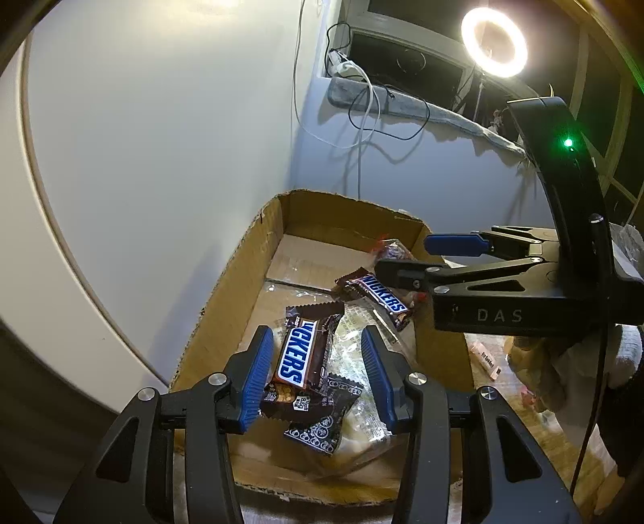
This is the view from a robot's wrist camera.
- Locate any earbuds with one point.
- Not in the image
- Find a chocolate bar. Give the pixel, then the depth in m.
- (300, 354), 0.13 m
